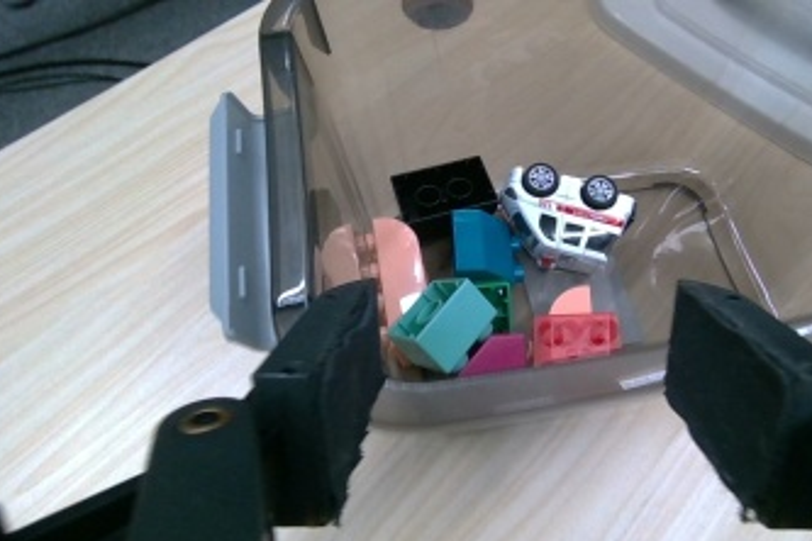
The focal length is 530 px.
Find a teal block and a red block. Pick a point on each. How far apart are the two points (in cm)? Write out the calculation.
Teal block: at (447, 322), depth ≈ 19.5 cm
Red block: at (571, 335), depth ≈ 22.6 cm
Gap across the image ≈ 5.2 cm
Depth gap = 22.6 - 19.5 = 3.1 cm
Distance = √(gap across the image² + depth gap²) = √(5.2² + 3.1²) = 6.1 cm
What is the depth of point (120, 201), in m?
0.289
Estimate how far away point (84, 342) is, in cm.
25.4
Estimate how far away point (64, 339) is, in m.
0.255
